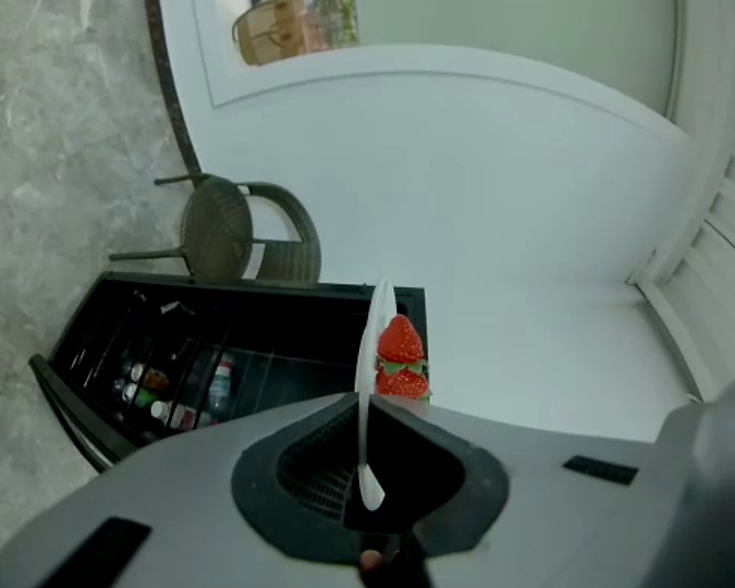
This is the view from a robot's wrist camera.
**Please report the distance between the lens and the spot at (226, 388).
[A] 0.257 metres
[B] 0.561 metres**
[B]

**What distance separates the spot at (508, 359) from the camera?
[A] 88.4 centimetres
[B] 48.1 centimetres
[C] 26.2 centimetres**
[A]

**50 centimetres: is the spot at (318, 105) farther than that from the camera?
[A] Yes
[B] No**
[A]

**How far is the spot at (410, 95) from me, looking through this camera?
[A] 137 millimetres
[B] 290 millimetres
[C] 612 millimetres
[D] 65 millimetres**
[C]

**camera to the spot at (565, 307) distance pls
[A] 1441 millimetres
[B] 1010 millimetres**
[B]

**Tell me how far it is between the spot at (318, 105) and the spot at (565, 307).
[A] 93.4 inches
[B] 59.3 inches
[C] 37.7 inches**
[B]

